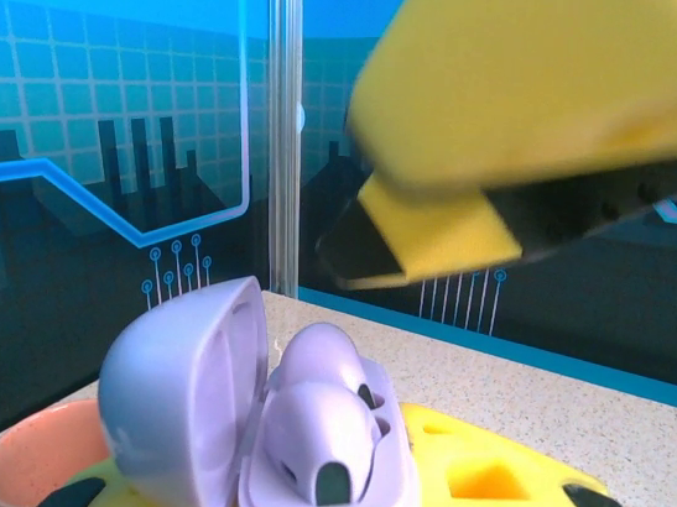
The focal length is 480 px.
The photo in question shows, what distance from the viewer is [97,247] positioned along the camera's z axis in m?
0.541

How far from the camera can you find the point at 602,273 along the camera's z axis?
62.8 centimetres

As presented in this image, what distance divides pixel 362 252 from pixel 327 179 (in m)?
0.650

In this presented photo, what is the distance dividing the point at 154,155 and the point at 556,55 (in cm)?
60.3

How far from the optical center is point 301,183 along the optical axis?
2.659ft

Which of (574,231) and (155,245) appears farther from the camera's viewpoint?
(155,245)

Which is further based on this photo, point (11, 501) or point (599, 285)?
point (599, 285)

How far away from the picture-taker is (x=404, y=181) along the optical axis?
6.1 cm

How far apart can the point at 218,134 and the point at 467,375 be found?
1.535 feet

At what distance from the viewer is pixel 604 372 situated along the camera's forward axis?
2.117ft

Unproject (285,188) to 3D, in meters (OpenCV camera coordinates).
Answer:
(-0.089, -0.108, 0.803)

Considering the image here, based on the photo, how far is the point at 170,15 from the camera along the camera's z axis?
570mm

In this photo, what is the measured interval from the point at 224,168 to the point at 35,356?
347 millimetres

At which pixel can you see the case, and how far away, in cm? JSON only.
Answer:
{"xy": [301, 477], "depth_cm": 4.8}

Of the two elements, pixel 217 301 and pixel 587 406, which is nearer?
pixel 217 301

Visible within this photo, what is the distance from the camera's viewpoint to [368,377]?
0.076 m

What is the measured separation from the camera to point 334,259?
14.7 cm

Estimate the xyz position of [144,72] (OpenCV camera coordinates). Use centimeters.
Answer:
(-22.7, -21.2, 55.3)
